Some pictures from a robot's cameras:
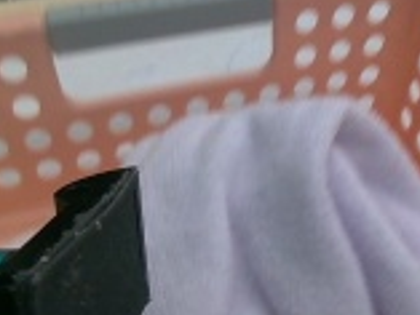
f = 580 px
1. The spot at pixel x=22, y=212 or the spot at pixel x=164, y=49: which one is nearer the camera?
Looks like the spot at pixel x=22, y=212.
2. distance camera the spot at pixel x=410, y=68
About 0.240 m.
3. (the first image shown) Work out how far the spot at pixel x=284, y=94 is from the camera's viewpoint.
It's roughly 0.247 m from the lens.
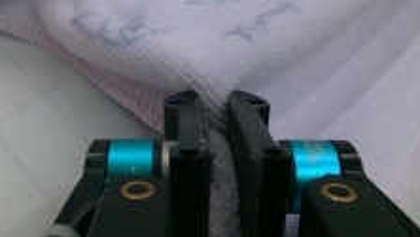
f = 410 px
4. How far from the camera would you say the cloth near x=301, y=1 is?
0.148 m or so.
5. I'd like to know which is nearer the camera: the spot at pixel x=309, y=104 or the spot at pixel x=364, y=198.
The spot at pixel x=364, y=198 is closer to the camera.
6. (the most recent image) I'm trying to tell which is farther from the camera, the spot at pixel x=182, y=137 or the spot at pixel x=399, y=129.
The spot at pixel x=399, y=129 is further away.
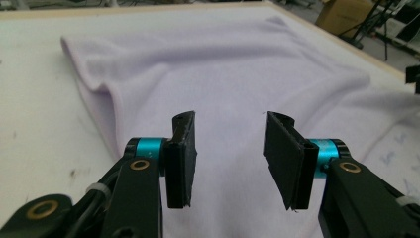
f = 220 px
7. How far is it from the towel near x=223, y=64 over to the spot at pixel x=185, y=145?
0.226 m or so.
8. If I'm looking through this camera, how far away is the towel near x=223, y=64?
The depth is 0.287 m.
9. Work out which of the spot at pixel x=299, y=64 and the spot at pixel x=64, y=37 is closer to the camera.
It looks like the spot at pixel x=64, y=37 is nearer.
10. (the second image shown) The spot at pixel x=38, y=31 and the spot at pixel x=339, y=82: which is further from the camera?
The spot at pixel x=339, y=82 lies farther out.
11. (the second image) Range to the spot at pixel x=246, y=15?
Depth: 0.138 m.
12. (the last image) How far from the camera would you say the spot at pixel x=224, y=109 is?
0.226 m, roughly.
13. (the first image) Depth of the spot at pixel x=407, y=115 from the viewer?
0.248 m.
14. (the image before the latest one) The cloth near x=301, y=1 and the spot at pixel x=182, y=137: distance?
Roughly 0.088 m in a straight line.
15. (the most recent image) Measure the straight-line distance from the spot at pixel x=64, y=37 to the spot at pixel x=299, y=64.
Around 0.323 m, point to point.
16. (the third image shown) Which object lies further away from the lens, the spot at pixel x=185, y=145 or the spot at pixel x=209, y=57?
I think the spot at pixel x=209, y=57.
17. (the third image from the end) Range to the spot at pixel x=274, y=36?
The depth is 0.231 m.
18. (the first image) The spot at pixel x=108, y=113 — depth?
0.235 m from the camera.
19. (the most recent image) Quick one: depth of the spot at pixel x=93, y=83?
It's roughly 0.213 m from the lens.
